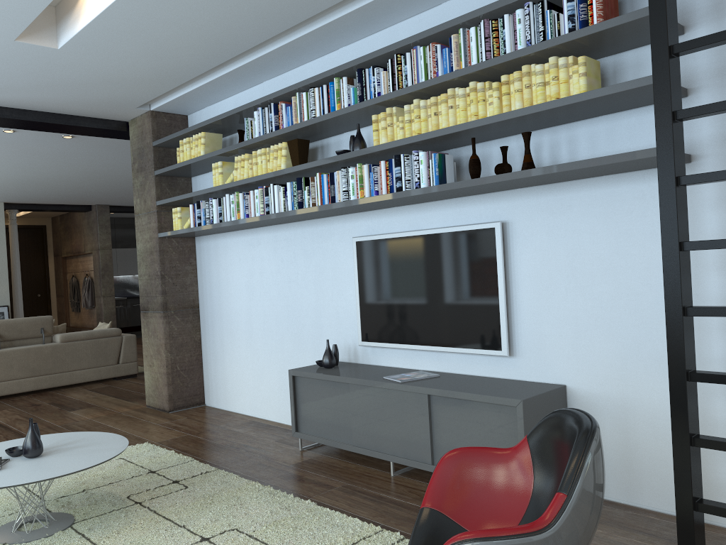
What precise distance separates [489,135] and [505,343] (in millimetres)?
1232

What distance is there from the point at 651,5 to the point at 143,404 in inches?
237

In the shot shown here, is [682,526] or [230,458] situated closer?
[682,526]

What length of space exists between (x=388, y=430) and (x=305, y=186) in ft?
6.07

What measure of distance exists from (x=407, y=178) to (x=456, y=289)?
2.52 ft

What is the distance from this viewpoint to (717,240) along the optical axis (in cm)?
249

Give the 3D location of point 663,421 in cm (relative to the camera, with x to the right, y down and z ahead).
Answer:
(152, 75, 317)

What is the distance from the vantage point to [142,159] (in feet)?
20.9

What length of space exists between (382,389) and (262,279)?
2061mm

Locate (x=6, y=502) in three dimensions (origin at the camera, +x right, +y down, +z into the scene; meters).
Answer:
(-2.19, 1.41, 3.86)

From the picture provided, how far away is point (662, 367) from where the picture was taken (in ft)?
10.4

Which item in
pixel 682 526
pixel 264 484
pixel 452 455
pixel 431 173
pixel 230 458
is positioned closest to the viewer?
pixel 452 455

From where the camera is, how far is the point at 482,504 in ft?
7.38

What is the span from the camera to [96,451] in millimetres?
3452

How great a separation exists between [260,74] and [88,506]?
3.51 metres

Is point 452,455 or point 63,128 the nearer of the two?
point 452,455

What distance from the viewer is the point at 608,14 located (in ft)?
9.80

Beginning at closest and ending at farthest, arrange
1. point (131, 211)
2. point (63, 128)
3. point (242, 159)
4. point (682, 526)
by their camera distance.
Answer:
1. point (682, 526)
2. point (242, 159)
3. point (63, 128)
4. point (131, 211)

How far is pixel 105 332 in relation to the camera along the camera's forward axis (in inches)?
330

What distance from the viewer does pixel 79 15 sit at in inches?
163

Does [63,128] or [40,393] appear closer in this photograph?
[63,128]

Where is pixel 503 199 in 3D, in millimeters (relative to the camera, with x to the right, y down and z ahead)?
(847, -438, 3786)

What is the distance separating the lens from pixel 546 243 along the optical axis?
11.8 ft
